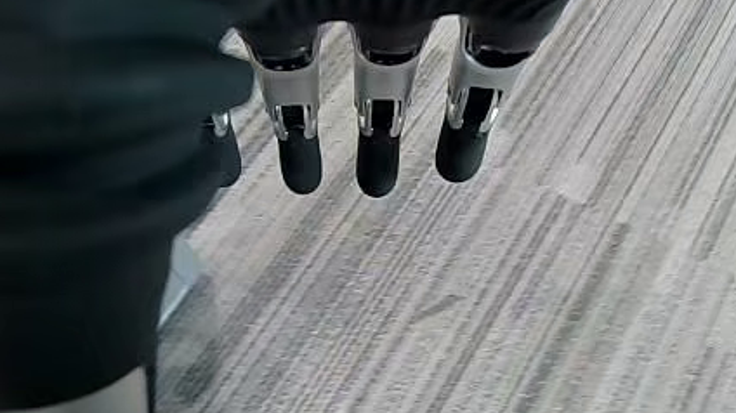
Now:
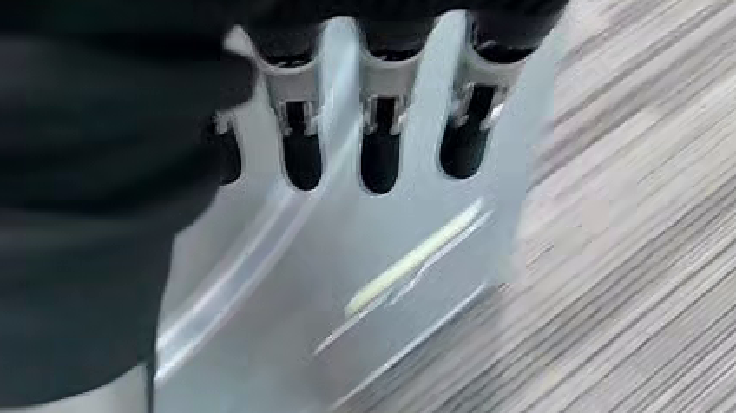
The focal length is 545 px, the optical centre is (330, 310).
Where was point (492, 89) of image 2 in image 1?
on the gripper
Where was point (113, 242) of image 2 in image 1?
on the gripper
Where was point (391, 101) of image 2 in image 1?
on the gripper
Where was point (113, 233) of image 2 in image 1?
on the gripper
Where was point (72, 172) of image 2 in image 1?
on the gripper
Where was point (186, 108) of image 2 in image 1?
on the gripper
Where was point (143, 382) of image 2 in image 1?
on the gripper
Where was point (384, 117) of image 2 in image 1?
on the gripper
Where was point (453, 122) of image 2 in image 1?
on the gripper
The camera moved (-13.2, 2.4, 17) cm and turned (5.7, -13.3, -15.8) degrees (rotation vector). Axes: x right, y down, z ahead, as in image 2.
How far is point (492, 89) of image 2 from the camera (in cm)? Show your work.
Same point in image 1: it moves with the camera, so can't triangulate
Depth ≈ 13.0 cm
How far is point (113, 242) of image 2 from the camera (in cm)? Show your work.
Same point in image 1: it moves with the camera, so can't triangulate
Depth ≈ 6.3 cm
